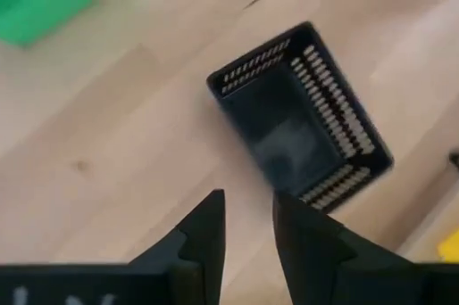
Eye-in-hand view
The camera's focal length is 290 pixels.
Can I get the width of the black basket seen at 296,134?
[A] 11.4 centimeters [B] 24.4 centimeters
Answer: [A]
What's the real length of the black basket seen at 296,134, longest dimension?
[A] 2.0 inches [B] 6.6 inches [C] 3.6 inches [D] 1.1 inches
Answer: [B]
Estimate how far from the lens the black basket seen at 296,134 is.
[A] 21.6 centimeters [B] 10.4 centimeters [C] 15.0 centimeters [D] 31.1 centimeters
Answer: [D]
